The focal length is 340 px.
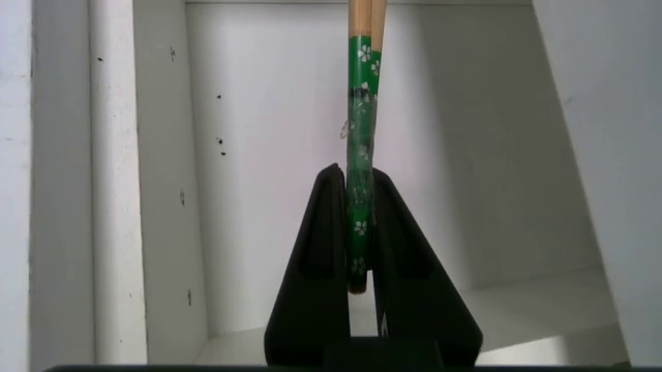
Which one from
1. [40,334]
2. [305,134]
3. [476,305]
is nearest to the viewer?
[40,334]

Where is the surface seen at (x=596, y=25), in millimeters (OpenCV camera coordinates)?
(91, -56, 113)

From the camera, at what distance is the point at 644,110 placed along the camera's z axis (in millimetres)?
101

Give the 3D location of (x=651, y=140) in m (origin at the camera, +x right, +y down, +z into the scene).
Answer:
(0.097, -0.015, 0.101)

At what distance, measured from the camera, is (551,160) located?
31.7 centimetres

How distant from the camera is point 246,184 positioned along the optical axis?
0.924 ft

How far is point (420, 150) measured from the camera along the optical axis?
305 mm

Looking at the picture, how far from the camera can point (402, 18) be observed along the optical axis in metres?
0.325

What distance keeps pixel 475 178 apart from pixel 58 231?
297 mm

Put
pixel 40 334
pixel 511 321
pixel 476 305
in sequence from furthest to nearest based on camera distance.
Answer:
pixel 476 305 → pixel 511 321 → pixel 40 334

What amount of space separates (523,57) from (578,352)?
0.927 ft

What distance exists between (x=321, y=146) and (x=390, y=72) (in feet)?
0.324

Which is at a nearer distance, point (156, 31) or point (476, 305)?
point (156, 31)

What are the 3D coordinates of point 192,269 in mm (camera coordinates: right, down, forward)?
(-93, 55, 232)

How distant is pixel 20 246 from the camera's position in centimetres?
10.2

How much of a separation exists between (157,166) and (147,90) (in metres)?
0.040

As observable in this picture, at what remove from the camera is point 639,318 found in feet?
0.356

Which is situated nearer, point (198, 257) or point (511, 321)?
point (511, 321)

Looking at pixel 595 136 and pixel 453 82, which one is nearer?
pixel 595 136

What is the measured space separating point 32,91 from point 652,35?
0.195 meters

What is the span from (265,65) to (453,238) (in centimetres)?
22.6

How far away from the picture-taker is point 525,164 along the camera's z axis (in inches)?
12.38

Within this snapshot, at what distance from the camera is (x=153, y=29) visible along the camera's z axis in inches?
7.64
